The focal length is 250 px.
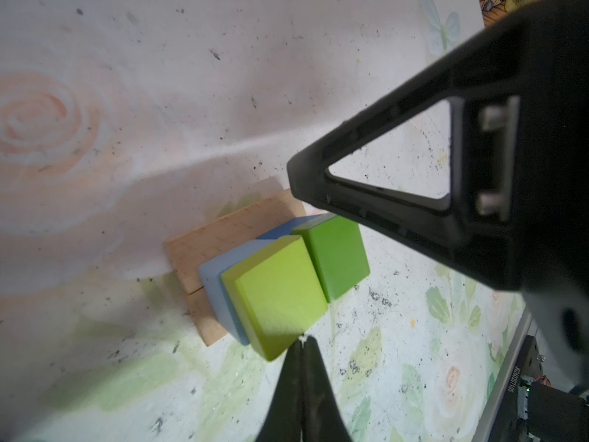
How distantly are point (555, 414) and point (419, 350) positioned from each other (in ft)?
0.755

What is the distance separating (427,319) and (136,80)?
28.6 cm

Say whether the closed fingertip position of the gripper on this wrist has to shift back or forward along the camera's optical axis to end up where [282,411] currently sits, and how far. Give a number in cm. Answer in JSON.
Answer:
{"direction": "back", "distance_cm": 3.2}

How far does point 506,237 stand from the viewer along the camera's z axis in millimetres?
62

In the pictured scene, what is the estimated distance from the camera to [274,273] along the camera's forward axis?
8.7cm

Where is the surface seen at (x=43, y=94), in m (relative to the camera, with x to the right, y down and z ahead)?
(-0.101, -0.048, 0.103)

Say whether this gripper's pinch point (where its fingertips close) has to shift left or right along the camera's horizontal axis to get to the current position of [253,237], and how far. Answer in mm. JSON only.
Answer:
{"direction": "left", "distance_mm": 24}

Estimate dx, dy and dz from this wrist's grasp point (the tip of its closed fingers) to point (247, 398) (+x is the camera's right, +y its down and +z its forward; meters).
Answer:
(-0.029, 0.044, 0.046)

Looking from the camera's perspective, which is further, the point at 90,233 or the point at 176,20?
the point at 176,20

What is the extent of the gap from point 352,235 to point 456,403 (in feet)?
0.905

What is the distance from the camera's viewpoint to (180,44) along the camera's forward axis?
131 millimetres

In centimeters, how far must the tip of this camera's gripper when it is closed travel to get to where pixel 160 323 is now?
7.0

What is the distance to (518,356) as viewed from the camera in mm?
357

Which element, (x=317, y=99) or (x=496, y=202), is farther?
(x=317, y=99)

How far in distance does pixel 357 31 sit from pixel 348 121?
18.2 centimetres

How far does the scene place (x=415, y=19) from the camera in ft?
0.873

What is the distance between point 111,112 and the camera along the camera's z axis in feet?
0.374

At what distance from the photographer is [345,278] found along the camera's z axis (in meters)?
0.106

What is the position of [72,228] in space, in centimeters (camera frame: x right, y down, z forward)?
(-9.1, 0.3, 10.5)

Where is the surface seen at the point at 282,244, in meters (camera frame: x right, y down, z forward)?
(-0.005, 0.008, 0.094)

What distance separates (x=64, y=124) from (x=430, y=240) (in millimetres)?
148

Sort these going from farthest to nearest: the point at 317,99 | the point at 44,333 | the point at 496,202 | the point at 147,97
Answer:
the point at 317,99 > the point at 147,97 > the point at 44,333 > the point at 496,202

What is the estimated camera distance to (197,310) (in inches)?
4.56

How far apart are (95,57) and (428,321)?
30.2cm

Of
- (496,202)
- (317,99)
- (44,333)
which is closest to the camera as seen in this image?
(496,202)

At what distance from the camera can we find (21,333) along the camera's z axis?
0.097 m
